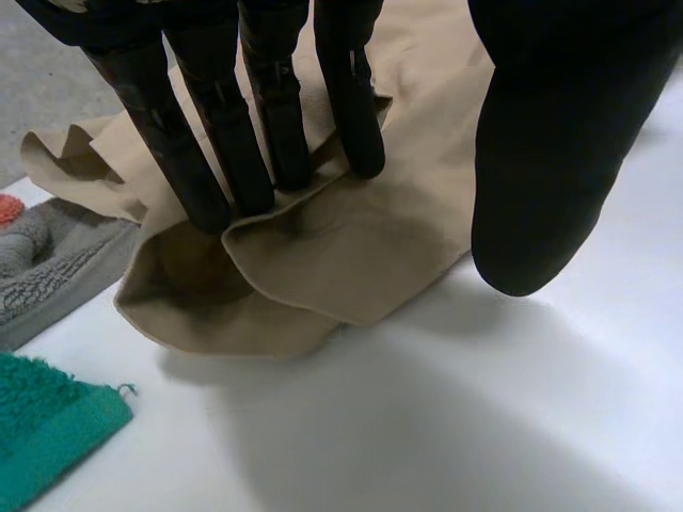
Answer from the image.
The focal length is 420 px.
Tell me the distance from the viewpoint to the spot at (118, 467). 5.0 inches
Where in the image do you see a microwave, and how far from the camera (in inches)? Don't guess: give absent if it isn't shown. absent
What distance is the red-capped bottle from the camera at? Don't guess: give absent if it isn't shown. absent
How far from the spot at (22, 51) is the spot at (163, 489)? 23.6 inches
